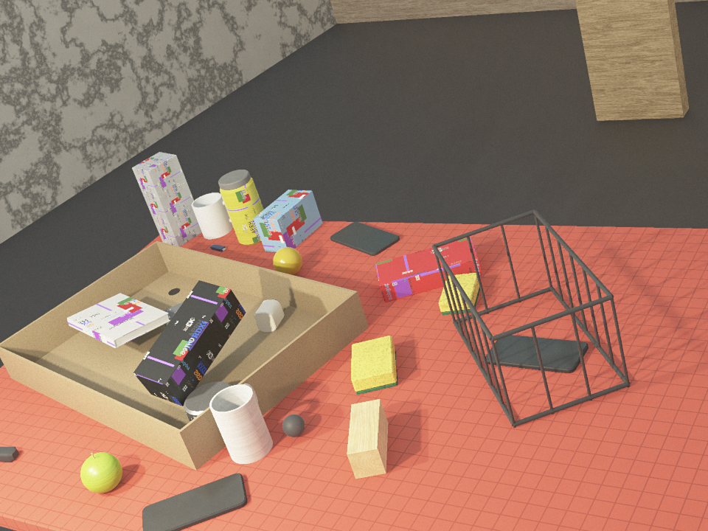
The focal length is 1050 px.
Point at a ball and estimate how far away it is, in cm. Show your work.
Pixel: (287, 260)
Edge pixels: (274, 256), (301, 263)
Size in pixels = √((301 − 274)² + (263 − 256)²) = 28 px
True size ≈ 5.4 cm
Depth = focal length × true size ÷ size in pixels = 1050 × 5.4 ÷ 28 = 202.5 cm
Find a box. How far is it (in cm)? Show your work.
Pixel: (288, 220)
Edge pixels: (262, 242), (314, 200)
Size in pixels = √((314 − 262)² + (242 − 200)²) = 67 px
True size ≈ 14.1 cm
Depth = focal length × true size ÷ size in pixels = 1050 × 14.1 ÷ 67 = 221.0 cm
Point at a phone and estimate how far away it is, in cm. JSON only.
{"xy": [365, 238], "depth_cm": 209.4}
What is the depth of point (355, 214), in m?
3.686
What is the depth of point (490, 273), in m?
1.860
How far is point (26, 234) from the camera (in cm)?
440.9
